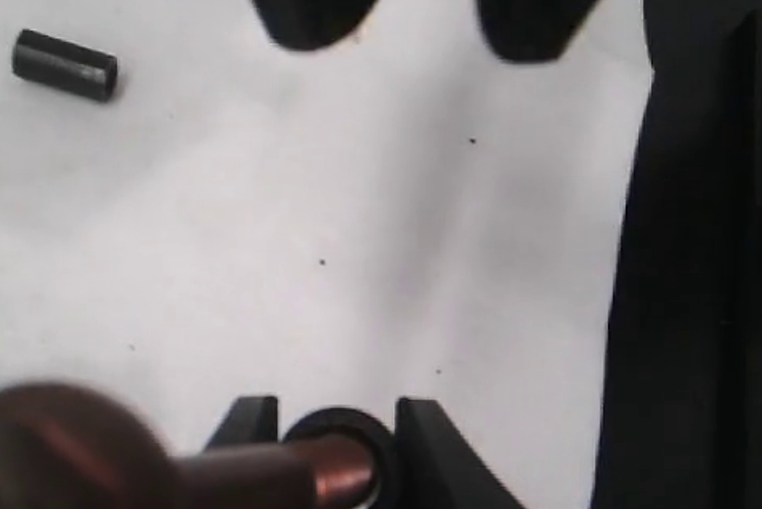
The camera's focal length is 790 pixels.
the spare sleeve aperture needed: 0.6 inches
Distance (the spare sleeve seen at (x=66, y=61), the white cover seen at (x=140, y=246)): 2.8 inches
